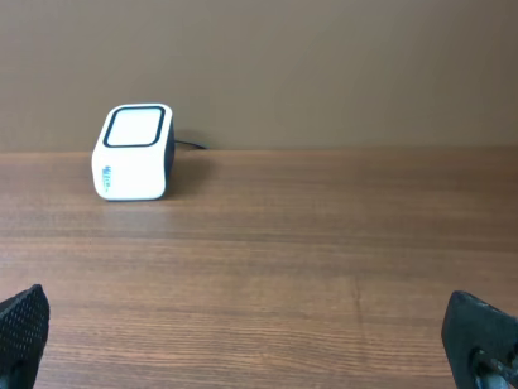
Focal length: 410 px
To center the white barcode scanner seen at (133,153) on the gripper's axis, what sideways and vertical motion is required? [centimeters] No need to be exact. Move the gripper 14 cm left and 13 cm down.
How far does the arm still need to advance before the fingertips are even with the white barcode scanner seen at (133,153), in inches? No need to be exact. It's 15 in.
